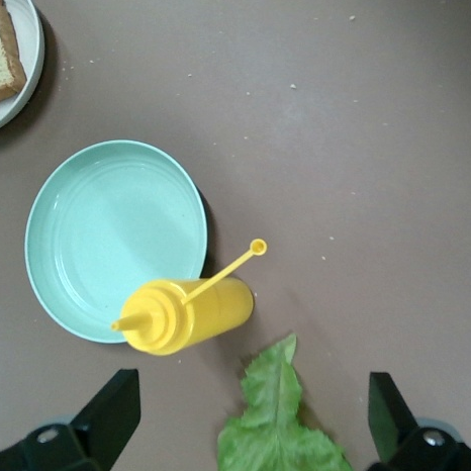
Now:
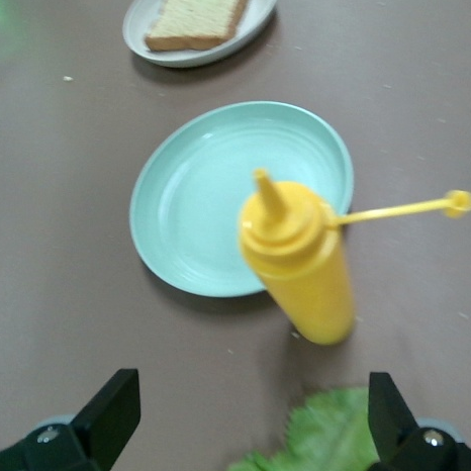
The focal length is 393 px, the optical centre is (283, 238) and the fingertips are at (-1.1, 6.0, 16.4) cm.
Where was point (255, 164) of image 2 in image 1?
[117, 202]
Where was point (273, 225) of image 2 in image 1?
[146, 332]
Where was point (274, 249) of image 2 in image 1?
[157, 344]
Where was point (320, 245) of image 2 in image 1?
[185, 320]
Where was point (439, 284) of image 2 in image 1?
[299, 241]
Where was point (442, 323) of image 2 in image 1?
[312, 270]
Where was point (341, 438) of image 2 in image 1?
[278, 382]
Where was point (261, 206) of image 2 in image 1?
[131, 322]
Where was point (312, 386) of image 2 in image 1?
[246, 356]
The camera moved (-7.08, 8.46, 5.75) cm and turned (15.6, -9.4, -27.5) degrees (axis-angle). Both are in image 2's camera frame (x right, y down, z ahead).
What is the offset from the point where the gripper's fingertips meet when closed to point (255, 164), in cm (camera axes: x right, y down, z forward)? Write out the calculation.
In image 1: (117, 202)
Lens distortion: small
Corrected for the turn = (117, 202) rotated by (-15.6, 9.4, 27.5) degrees = (196, 251)
Disparity in y = 251 - 164 = 87 px
Pixels from centre = 251 - 238 = 13 px
Depth = (focal length · move down - pixels from centre · move ahead) / disparity = (393 · 8.46 - 13 · 5.75) / 87 = (3324.78 - 74.75) / 87 = 3250.03 / 87 = 37.4 cm
Right of the camera = (x - centre x) · depth / focal length = (255 - 283) · 37.4 / 393 = -2.7 cm
Down from the camera = (y - centre y) · depth / focal length = (164 - 238) · 37.4 / 393 = -7.0 cm
From the fingertips = (right, down, depth) - fingertips = (-2.7, -7.0, 37.4) - (-1.1, 6.0, 16.4) = (-1.6, -13.0, 21.0) cm
Is that point where the fingertips would close? no
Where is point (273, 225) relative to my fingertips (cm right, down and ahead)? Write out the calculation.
In image 1: (146, 332)
Lens distortion: small
Corrected for the turn = (146, 332) rotated by (-15.6, 9.4, 27.5) degrees = (151, 379)
Disparity in y = 379 - 225 = 154 px
Pixels from centre = 379 - 238 = 141 px
Depth = (focal length · move down - pixels from centre · move ahead) / disparity = (393 · 8.46 - 141 · 5.75) / 154 = (3324.78 - 810.75) / 154 = 2514.03 / 154 = 16.3 cm
Right of the camera = (x - centre x) · depth / focal length = (273 - 283) · 16.3 / 393 = -0.4 cm
Down from the camera = (y - centre y) · depth / focal length = (225 - 238) · 16.3 / 393 = -0.5 cm
From the fingertips = (right, down, depth) - fingertips = (-0.4, -0.5, 16.3) - (-1.1, 6.0, 16.4) = (0.7, -6.5, -0.1) cm
Is that point where the fingertips would close? no
